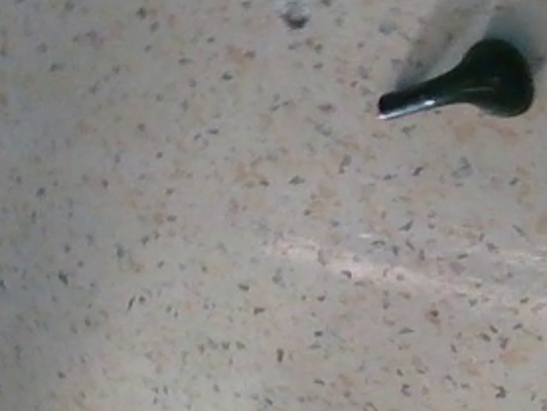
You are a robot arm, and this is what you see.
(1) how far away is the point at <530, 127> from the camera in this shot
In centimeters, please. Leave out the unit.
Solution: 15.9
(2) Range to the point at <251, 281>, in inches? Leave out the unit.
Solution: 8.2
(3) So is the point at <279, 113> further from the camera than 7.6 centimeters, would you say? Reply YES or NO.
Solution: YES.
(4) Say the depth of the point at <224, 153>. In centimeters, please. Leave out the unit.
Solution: 19.4
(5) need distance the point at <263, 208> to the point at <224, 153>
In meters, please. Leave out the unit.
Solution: 0.017
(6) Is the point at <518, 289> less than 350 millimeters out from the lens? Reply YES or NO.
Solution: YES.
